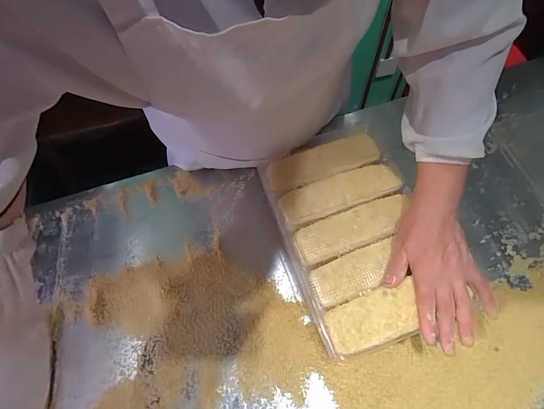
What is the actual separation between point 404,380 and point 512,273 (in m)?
0.255

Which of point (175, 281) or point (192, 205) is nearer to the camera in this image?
point (175, 281)

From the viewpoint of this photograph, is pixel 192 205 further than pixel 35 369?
Yes

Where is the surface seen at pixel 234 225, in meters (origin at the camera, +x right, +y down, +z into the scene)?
(-0.069, 0.039, 0.583)

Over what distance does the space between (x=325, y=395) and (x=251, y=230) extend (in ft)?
0.924

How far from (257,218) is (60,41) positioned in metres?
0.427

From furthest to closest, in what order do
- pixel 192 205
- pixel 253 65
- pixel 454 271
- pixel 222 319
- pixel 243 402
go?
pixel 192 205, pixel 222 319, pixel 243 402, pixel 454 271, pixel 253 65

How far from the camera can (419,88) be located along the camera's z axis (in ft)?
1.307

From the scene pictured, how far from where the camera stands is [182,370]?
48.2 cm

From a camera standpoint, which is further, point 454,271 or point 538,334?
point 538,334

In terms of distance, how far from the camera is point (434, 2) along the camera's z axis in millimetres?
316

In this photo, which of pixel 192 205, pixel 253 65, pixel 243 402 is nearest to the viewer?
pixel 253 65

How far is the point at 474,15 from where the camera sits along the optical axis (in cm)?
32.3

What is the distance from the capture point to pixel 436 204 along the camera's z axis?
403 mm

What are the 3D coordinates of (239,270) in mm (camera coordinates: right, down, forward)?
(-55, 113, 542)

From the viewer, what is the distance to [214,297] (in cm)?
52.5

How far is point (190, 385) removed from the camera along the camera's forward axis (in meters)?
0.471

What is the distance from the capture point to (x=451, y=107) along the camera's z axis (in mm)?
366

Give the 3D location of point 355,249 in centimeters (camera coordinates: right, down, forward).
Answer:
(11.7, 6.3, 44.4)

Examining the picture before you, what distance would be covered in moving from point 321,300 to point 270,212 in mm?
216

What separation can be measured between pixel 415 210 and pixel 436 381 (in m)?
0.251

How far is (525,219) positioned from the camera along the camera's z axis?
56.2 cm

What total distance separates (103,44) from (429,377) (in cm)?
54.5
